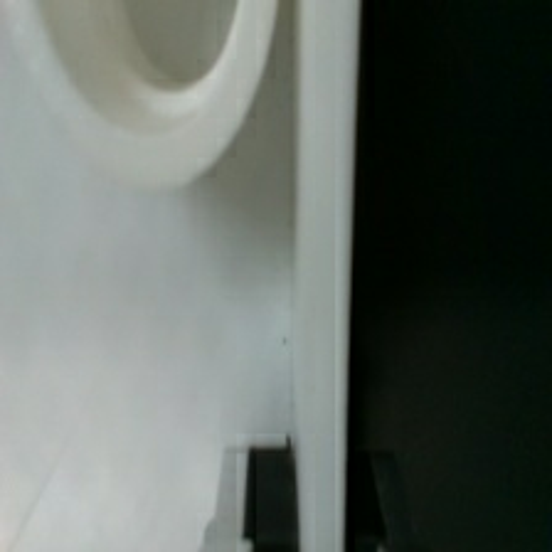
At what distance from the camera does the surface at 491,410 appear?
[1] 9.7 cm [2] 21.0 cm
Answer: [1] 9.7 cm
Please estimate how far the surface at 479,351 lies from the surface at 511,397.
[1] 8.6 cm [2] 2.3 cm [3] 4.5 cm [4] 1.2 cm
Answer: [4] 1.2 cm
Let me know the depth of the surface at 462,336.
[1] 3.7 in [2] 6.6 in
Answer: [1] 3.7 in
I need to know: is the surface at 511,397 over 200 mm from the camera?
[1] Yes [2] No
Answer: [2] No
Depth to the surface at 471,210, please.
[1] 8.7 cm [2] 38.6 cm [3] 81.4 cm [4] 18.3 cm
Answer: [1] 8.7 cm
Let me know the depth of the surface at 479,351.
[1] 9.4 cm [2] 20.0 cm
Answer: [1] 9.4 cm
